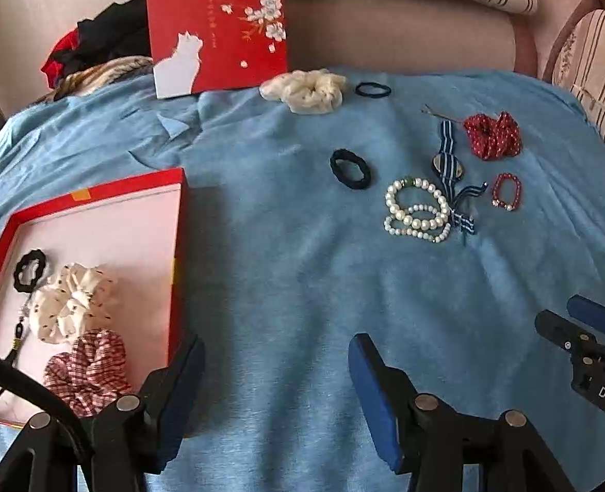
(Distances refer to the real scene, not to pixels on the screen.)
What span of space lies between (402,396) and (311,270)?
0.634 ft

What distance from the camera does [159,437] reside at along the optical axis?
6.2cm

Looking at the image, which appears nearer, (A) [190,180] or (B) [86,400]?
(B) [86,400]

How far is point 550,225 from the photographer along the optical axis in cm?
29.7

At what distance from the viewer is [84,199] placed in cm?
30.8

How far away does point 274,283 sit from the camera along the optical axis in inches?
10.24

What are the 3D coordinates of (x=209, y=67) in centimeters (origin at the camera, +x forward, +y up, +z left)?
(45.8, 30.4, 15.2)

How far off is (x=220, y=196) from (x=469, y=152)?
32.5 centimetres

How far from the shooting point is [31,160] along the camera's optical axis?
416mm

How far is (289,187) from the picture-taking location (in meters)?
0.33

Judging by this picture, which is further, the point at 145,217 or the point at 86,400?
the point at 145,217

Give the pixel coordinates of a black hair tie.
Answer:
[29,268]

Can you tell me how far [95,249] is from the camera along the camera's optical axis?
0.912 feet

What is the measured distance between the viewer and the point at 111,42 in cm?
53.9

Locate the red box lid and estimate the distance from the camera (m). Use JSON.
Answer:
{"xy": [218, 29], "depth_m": 0.423}

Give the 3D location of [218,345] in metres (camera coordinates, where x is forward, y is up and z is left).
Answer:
(0.225, -0.075, 0.062)

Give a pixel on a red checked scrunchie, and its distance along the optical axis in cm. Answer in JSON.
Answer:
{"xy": [90, 369], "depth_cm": 16.8}

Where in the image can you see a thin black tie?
(374, 89)

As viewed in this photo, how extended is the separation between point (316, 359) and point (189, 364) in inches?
5.56

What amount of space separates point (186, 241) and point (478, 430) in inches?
10.84

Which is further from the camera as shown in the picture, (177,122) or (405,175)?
(177,122)

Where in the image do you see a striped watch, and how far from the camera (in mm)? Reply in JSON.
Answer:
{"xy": [447, 166], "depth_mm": 342}

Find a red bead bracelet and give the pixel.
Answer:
[506,191]
